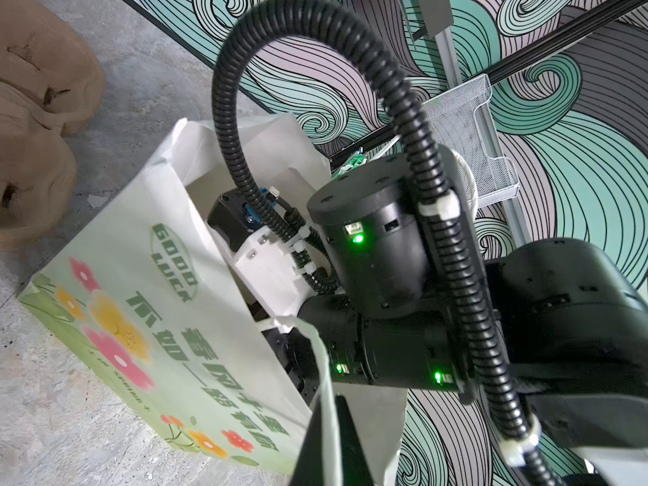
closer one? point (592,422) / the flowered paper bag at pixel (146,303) Point (592,422)
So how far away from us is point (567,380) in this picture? Approx. 4.0 in
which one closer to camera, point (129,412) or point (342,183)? Point (342,183)
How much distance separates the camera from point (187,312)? Approx. 5.2 in
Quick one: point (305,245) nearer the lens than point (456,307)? Nope
